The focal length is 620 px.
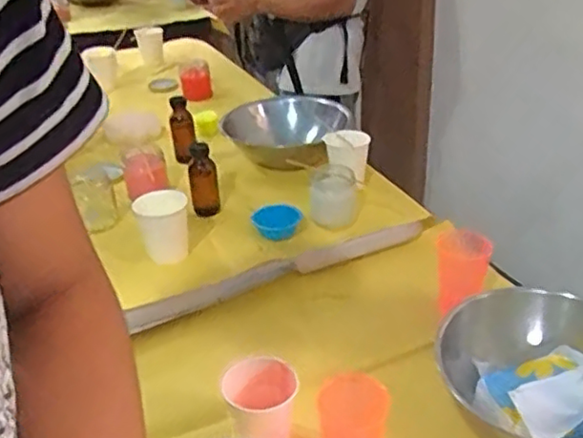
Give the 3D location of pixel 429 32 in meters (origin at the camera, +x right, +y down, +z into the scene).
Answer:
(0.387, -0.520, 1.718)

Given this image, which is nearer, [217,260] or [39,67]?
[39,67]

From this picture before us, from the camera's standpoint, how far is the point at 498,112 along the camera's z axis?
164.7 cm

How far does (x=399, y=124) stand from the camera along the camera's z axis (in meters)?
1.877

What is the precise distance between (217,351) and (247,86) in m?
0.942

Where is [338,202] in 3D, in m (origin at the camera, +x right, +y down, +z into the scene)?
(0.070, -0.024, 0.929)

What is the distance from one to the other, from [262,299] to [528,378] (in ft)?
1.256

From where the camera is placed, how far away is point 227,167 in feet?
3.669

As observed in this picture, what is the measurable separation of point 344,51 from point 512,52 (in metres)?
0.426

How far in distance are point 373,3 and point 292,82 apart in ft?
1.161

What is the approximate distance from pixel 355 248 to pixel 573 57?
807mm

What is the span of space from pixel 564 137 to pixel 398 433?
1.070 metres

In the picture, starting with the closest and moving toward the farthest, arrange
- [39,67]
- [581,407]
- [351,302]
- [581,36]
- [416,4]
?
[39,67]
[581,407]
[351,302]
[581,36]
[416,4]

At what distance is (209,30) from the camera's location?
2.327 meters

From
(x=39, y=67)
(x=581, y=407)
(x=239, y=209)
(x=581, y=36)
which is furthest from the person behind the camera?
(x=581, y=36)

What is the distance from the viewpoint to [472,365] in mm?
705

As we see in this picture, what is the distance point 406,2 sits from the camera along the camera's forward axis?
1.707 metres

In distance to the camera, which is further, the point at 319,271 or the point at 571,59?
the point at 571,59

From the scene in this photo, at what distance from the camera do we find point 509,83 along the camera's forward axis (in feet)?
5.205

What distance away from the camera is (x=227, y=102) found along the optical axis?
1556 mm

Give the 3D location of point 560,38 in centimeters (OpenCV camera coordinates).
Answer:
(61.6, -41.4, 138.6)

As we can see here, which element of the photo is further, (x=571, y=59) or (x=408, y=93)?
(x=408, y=93)

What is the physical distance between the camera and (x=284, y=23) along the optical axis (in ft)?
5.291
